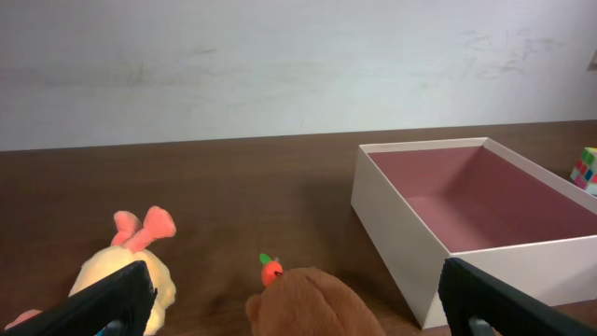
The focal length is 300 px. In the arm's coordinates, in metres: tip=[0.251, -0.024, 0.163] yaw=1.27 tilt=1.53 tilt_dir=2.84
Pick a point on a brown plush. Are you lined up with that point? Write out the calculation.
Brown plush: at (308, 304)
Spot straight below the gripper: below the image
Gap right in the image ≈ 0.009 m
Gap up in the image ≈ 0.056 m
Image right, in the arm's axes = (cos(yaw), sin(yaw)) = (cos(1.27), sin(1.27)) = (0.296, 0.955)
Image up, in the arm's axes = (-sin(yaw), cos(yaw)) = (-0.955, 0.296)
Move = gap right × image right + gap up × image up = 0.009 × (0.296, 0.955) + 0.056 × (-0.955, 0.296) = (-0.051, 0.025) m
Target = tip + move = (0.251, -0.024) + (-0.051, 0.025) = (0.200, 0.001) m
Distance to move = √((-0.051)² + 0.025²) = 0.057 m
Lined up (within 0.02 m)? 0.057 ≥ 0.02, so no
